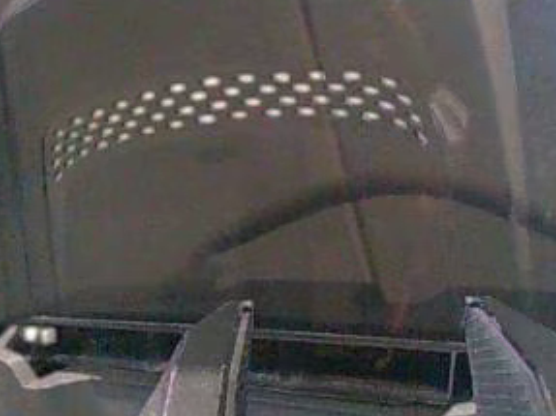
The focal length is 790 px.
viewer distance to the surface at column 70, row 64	0.476 metres
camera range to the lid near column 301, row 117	0.403 metres
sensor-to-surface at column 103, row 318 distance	0.510 metres
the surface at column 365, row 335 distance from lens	0.405 metres
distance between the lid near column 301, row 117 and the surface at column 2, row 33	0.222 metres
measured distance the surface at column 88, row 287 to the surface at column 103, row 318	0.023 metres
